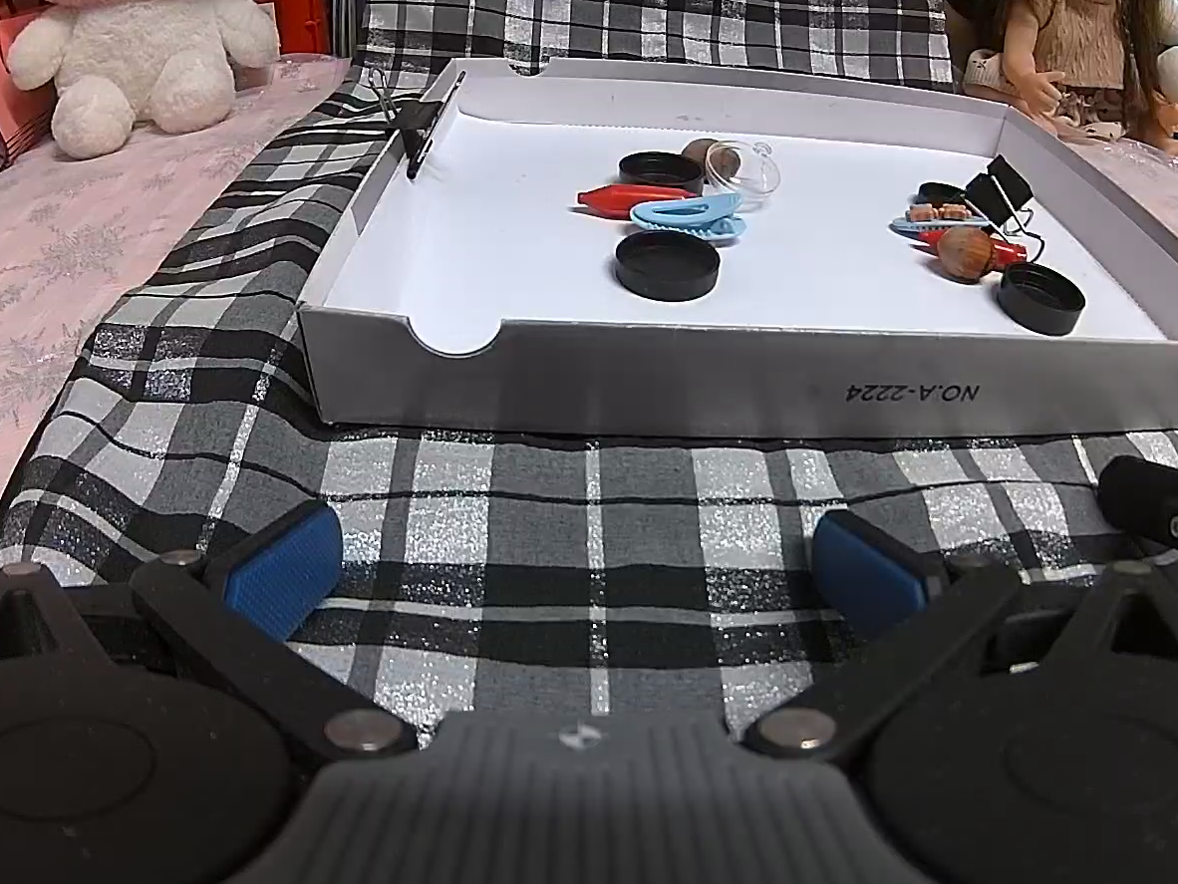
- Before the grasp: does the black round cap at <661, 266> fit within a 0.05m grip aperture? Reply YES or NO.
- YES
- If I drew a straight line from the white shallow box at <461, 298> to the black round cap at <661, 266>, how long would it be? (Unit: meters)
- approximately 0.062m
- Estimate the camera's range to the white shallow box. (Unit: meters)
- approximately 0.221m
